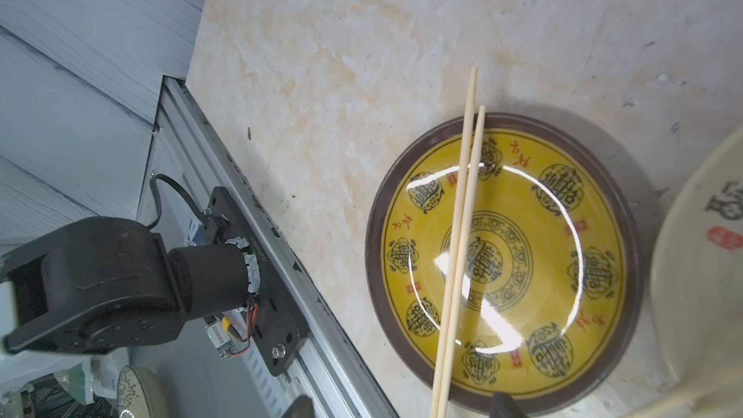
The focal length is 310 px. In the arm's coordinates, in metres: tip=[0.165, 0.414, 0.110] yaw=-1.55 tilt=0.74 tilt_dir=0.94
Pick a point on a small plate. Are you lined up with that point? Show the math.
Small plate: pixel (551, 303)
Going straight down, the gripper lands at: (507, 317)
Gap right in the picture ≈ 0.023 m
Gap up in the picture ≈ 0.012 m
Picture right, in the arm's axes = (cos(yaw), sin(yaw)) = (cos(-1.55), sin(-1.55)) = (0.021, -1.000)
Picture up, in the arm's axes = (-sin(yaw), cos(yaw)) = (1.000, 0.021)
Move = gap right · picture right + gap up · picture up = 0.023 · (0.021, -1.000) + 0.012 · (1.000, 0.021) = (0.012, -0.023) m
Goal = tip + move = (0.165, 0.414) + (0.012, -0.023) = (0.177, 0.391) m
Length of the move = √(0.012² + (-0.023)²) = 0.026 m
Lined up (within 0.02 m)? 0.026 ≥ 0.02, so no
